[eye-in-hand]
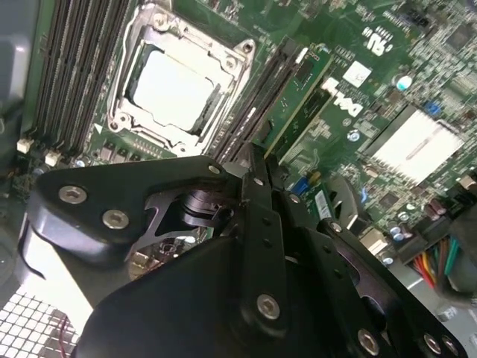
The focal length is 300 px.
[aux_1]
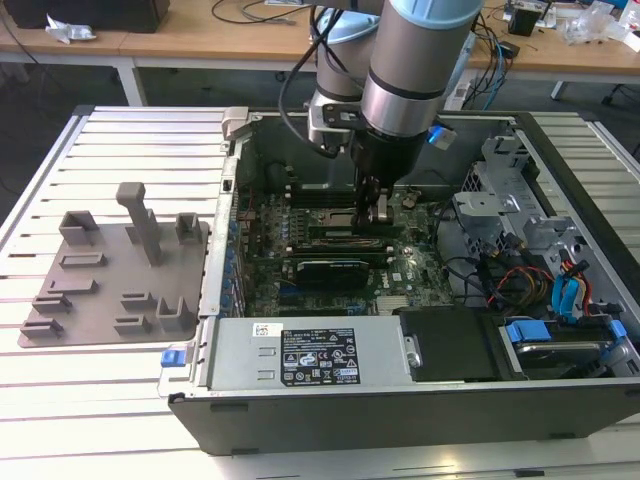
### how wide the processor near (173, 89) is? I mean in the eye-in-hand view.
4.5 centimetres.

